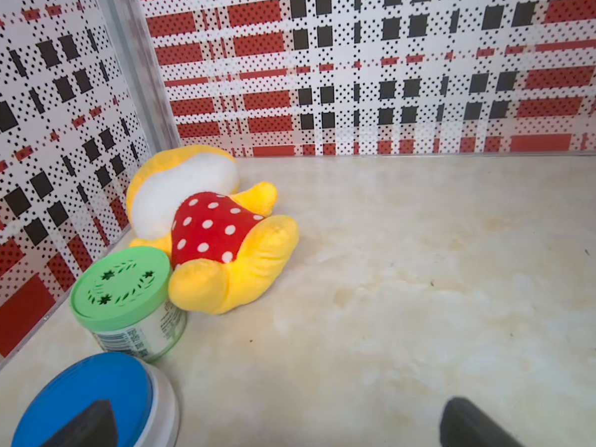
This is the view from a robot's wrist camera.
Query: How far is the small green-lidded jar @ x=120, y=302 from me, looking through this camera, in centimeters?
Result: Approximately 22.4 centimetres.
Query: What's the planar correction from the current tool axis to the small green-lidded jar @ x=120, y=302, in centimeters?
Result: Shift 10.4 centimetres left and 5.4 centimetres down.
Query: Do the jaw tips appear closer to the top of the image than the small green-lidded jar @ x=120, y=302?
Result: No.
